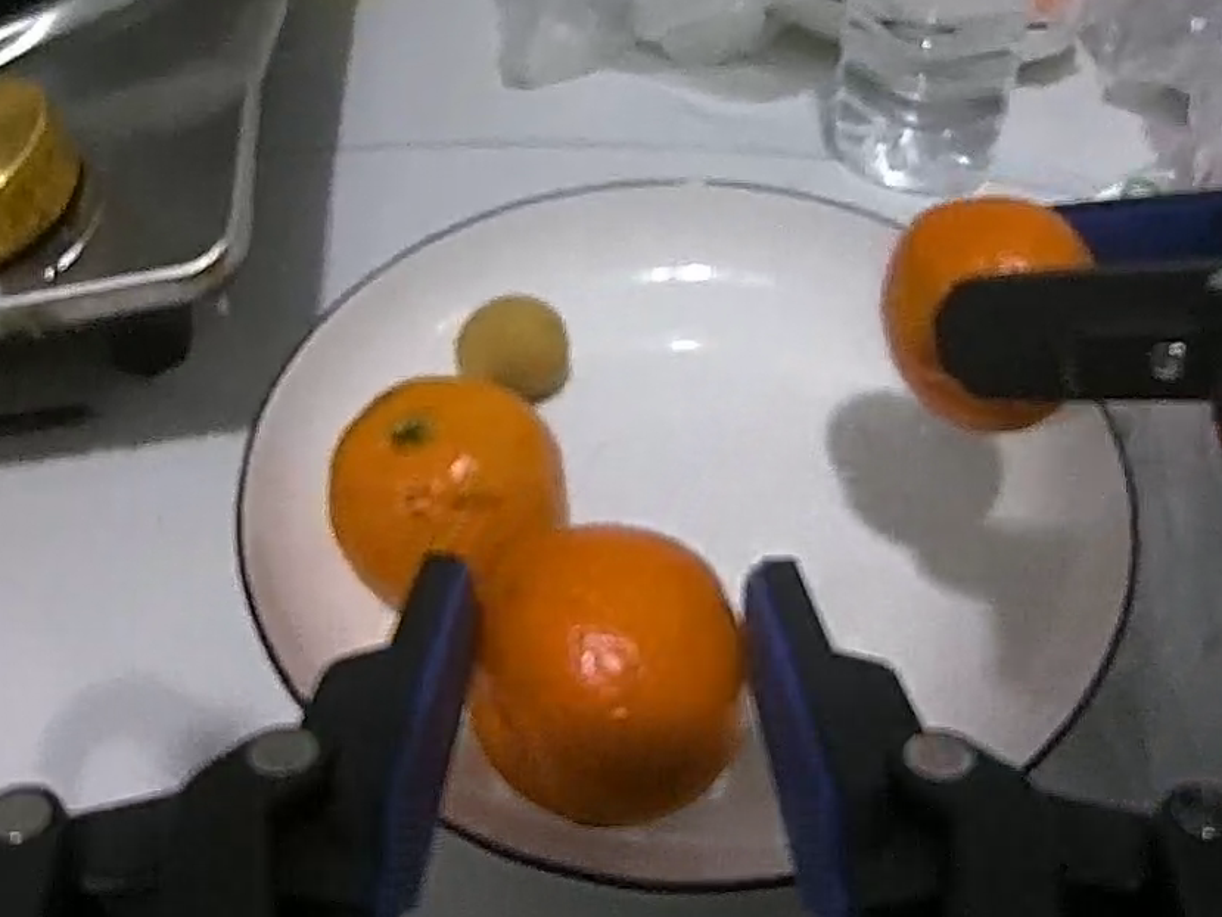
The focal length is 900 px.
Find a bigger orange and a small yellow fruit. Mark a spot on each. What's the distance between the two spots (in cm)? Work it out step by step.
Bigger orange: pixel (605, 701), depth ≈ 10.6 cm
Small yellow fruit: pixel (515, 342), depth ≈ 19.8 cm
Gap across the image ≈ 5.0 cm
Depth gap = 19.8 − 10.6 = 9.2 cm
Distance = √(gap across the image² + depth gap²) = √(5.0² + 9.2²) = 10.5 cm
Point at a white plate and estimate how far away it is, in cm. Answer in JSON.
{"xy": [736, 409], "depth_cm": 20.9}
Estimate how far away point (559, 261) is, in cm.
22.7
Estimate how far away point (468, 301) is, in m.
0.215
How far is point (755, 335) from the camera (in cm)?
22.4
